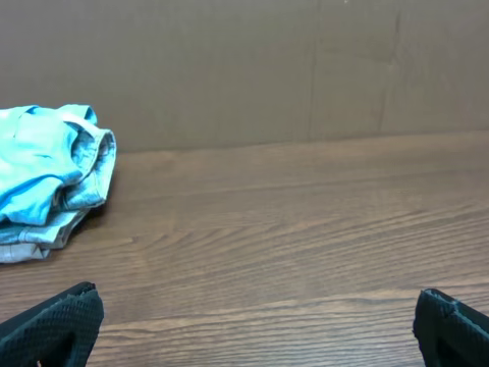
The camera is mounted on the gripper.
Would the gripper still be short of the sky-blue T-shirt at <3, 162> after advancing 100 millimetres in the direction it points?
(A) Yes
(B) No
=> A
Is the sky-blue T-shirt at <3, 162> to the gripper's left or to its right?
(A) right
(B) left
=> B
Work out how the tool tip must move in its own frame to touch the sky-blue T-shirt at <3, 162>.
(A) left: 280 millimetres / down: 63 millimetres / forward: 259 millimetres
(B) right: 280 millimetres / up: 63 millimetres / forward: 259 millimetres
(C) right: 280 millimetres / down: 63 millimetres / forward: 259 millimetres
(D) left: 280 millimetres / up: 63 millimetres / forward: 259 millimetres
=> A
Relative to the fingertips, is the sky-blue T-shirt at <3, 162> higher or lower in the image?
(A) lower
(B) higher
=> B
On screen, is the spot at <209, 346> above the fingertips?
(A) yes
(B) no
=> B
